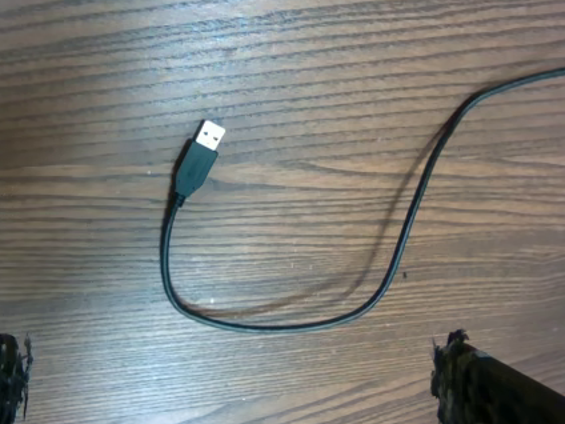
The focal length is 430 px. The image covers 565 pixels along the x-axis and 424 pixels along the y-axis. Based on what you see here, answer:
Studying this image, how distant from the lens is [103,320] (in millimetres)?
240

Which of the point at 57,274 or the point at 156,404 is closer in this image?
the point at 57,274

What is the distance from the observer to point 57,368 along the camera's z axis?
0.240m

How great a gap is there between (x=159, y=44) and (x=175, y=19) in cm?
1.4

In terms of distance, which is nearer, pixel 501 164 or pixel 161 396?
pixel 161 396

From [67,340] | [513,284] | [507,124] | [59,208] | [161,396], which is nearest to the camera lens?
[59,208]

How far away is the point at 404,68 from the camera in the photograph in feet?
0.835

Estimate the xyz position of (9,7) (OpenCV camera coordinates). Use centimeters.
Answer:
(-12.2, -9.2, 18.0)

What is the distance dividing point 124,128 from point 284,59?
0.299ft

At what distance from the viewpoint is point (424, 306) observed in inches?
12.50

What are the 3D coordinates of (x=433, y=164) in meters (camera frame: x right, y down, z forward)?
(0.093, -0.029, 0.278)

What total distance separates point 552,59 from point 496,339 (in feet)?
0.674

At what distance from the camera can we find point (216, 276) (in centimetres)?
25.5

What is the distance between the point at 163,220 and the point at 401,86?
0.157m

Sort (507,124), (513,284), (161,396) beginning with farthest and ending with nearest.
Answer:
(513,284) > (507,124) > (161,396)

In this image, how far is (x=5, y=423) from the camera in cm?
8.5

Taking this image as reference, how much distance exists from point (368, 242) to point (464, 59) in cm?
12.3

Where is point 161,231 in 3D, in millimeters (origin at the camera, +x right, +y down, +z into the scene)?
(-67, 11, 236)

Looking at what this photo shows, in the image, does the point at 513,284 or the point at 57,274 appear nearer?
the point at 57,274

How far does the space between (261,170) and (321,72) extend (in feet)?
0.204

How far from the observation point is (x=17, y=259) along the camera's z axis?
0.213 metres

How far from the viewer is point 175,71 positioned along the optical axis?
0.212m

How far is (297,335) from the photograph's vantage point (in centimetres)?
28.9
